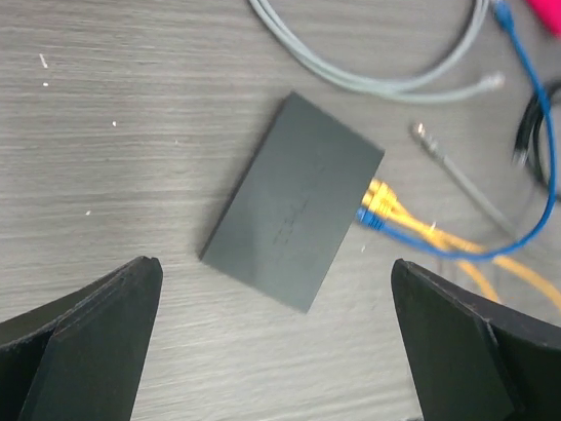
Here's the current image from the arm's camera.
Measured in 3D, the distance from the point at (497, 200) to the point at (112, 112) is 383 millimetres.
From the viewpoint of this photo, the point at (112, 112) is 317 millimetres away.
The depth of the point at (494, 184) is 421 millimetres.
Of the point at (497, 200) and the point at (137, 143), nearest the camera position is the point at (137, 143).
